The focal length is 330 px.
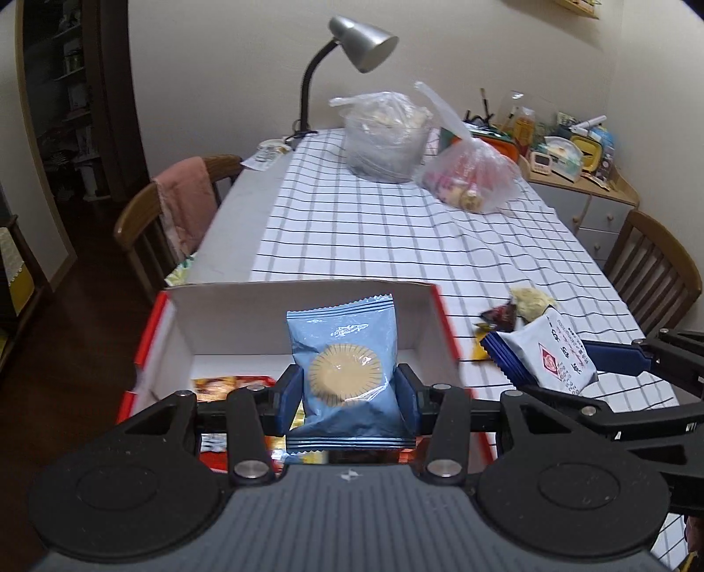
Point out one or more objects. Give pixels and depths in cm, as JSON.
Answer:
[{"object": "open red box", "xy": [434, 303], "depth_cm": 31.6}, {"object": "blue biscuit packet", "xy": [346, 367], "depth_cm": 14.8}]

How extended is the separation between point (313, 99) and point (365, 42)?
360 millimetres

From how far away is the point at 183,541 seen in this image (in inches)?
1.46

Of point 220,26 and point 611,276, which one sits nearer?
point 220,26

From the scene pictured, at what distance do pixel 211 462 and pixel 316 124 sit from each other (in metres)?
1.03

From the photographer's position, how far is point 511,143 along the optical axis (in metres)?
0.66

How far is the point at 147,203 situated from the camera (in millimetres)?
641

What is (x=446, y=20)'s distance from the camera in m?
0.75

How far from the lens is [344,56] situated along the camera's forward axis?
83.8 cm

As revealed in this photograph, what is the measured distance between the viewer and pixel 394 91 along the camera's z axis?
926 millimetres

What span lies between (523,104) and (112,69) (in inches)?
106.70

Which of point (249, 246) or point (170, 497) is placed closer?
point (170, 497)

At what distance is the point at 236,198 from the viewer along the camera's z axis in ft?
2.15

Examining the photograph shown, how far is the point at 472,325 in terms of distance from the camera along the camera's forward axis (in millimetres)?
429

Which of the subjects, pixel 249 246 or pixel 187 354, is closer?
pixel 187 354

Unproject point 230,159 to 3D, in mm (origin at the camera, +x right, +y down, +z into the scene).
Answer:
(-323, -366, 806)

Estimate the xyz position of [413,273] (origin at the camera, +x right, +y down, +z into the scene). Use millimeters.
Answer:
(100, -31, 504)

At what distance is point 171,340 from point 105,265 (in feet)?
5.99
